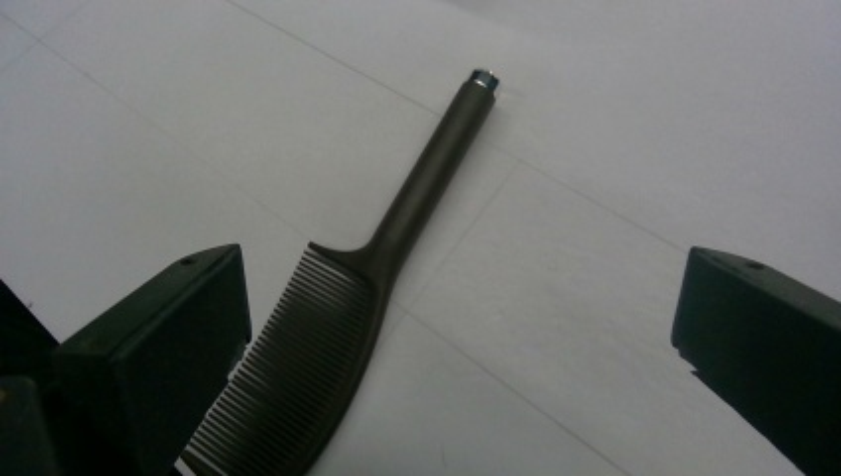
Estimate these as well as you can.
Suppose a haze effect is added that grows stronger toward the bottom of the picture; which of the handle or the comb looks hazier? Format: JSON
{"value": "the comb"}
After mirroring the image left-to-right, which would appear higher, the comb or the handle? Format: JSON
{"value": "the handle"}
